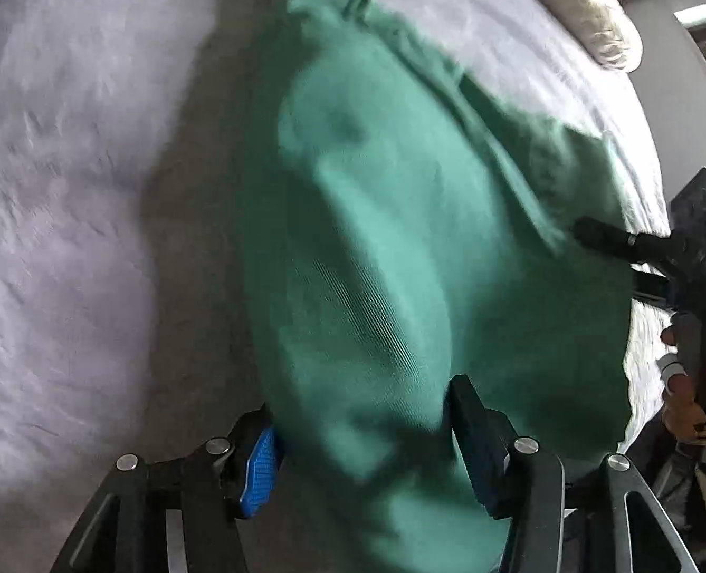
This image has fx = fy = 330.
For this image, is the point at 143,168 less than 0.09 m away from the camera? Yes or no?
No
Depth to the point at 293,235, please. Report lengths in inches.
Around 4.1 in
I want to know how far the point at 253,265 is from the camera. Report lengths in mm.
Around 110 mm
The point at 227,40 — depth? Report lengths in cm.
Around 13.2 cm
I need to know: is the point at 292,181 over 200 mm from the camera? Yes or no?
No
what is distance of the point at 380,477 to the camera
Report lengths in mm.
Around 101 mm
